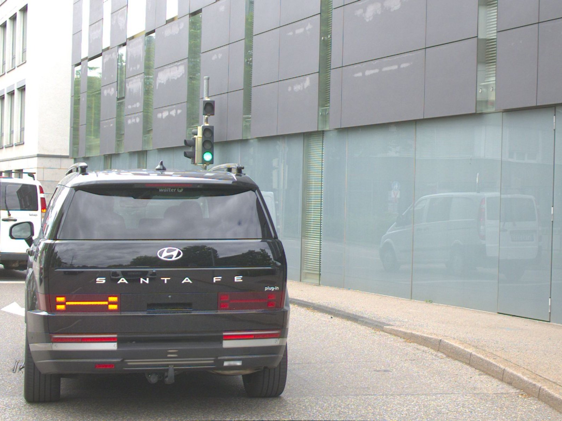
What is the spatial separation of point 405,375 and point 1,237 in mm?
12676

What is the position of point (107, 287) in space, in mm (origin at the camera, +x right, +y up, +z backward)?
(-1080, -475, -7485)

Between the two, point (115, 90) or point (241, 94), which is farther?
point (115, 90)

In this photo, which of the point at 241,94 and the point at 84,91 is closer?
the point at 241,94

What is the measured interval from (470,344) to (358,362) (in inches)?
45.5

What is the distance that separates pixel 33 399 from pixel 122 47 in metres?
29.2

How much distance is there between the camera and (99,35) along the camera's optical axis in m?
39.4

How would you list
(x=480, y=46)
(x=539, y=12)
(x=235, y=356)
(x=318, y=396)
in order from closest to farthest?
(x=235, y=356) < (x=318, y=396) < (x=539, y=12) < (x=480, y=46)

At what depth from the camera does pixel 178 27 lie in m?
31.1

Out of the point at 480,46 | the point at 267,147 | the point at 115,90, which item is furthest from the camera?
the point at 115,90

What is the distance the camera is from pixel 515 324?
49.7 feet

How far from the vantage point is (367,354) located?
11.8 m

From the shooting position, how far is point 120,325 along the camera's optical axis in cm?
755

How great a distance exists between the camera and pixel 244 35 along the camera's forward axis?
26.2 m

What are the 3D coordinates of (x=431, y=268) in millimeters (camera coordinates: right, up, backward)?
(2321, -881, -18525)

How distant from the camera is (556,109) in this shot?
15.5 meters

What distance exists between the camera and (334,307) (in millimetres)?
16691

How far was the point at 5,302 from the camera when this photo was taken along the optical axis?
1713 cm

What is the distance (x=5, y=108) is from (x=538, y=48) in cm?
4774

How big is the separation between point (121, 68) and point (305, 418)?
1143 inches

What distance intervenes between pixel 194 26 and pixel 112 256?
74.7 feet

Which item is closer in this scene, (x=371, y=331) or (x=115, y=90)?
(x=371, y=331)

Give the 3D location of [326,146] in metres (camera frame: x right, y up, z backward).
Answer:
(0.85, 1.18, -22.40)
